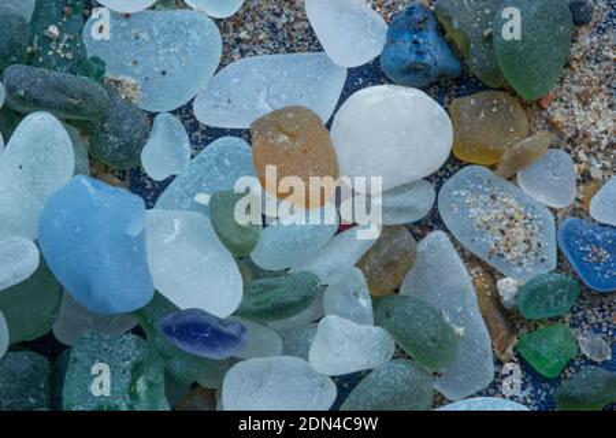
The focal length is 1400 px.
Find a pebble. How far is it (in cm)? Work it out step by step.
Location: (456, 310)
Endpoints: (429, 234), (477, 390)
Span in the image = √((477 − 429)² + (390 − 234)²) = 163 px
Actual span ≈ 3.0 cm
Depth = focal length × actual span / span in the image = 1400 × 3.0 / 163 = 25.8 cm
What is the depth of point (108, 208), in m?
0.244
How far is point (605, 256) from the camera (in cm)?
26.0
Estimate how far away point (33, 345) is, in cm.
25.5
